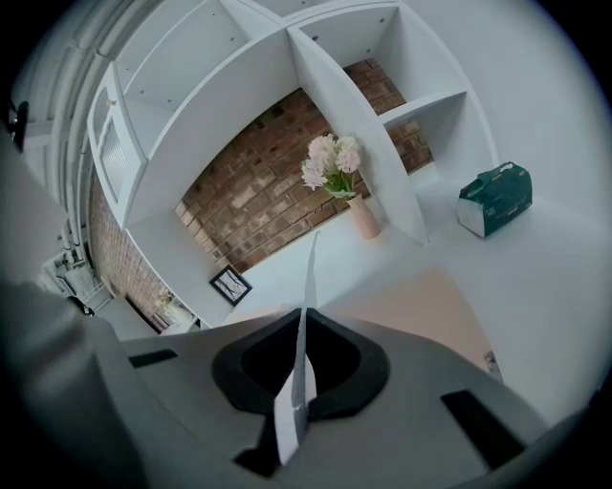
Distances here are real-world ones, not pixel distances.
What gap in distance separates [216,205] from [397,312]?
0.710 m

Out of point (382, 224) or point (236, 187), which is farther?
point (236, 187)

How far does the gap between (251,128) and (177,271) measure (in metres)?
0.599

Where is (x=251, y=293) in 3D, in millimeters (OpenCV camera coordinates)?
(-242, 229, 587)

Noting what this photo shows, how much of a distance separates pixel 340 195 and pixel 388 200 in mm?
121

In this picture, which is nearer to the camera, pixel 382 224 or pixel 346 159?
pixel 346 159

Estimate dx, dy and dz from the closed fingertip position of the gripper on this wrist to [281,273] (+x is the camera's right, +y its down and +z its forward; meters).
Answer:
(-0.094, 0.078, 0.464)

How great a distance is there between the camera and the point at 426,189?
393 millimetres

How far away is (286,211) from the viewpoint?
1.848 ft

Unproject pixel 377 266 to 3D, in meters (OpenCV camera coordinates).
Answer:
(0.157, 0.057, 0.301)

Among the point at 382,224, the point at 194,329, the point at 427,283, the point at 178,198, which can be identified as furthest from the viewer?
the point at 194,329

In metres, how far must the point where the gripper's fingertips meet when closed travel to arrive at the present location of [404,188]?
0.265

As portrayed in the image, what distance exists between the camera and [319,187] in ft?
1.697

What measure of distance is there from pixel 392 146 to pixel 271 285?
0.559 metres

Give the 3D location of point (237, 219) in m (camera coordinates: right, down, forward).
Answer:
(-0.300, -0.096, 0.589)

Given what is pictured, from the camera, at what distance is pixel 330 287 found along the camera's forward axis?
0.339 m

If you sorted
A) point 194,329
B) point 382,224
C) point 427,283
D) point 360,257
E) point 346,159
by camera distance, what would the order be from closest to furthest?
point 427,283, point 346,159, point 360,257, point 382,224, point 194,329

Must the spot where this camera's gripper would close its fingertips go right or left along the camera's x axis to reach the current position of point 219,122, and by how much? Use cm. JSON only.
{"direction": "left", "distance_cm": 22.7}

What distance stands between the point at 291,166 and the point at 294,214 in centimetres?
18.2

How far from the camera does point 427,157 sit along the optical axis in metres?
0.428

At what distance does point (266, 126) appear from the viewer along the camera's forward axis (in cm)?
43.5

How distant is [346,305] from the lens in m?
0.265

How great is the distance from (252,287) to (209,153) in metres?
0.565

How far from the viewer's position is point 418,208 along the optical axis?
22.9cm

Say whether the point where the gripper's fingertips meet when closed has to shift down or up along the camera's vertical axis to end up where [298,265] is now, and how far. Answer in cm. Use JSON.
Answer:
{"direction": "down", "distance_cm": 3.8}

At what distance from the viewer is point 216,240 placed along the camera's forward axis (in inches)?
25.24
